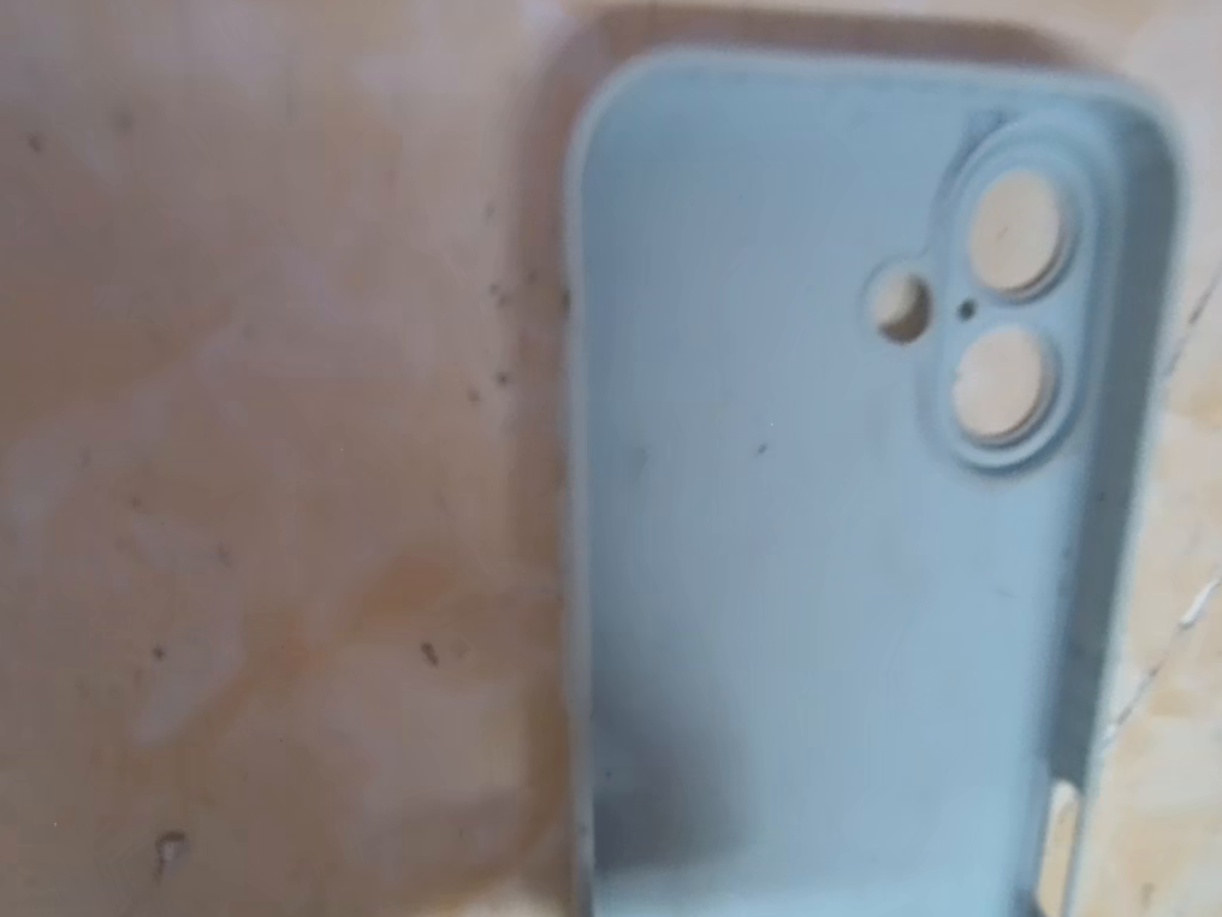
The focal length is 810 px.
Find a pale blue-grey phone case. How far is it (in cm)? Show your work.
Location: (844, 580)
Opposite edges: (569, 639), (1111, 639)
Size in the image = 1111 - 569 = 542 px
Actual size ≈ 7.8 cm
Distance from the camera = focal length × actual size / size in the image = 810 × 7.8 / 542 = 11.7 cm
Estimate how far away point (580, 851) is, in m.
0.112
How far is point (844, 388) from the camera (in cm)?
10.4
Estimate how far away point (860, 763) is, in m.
0.120
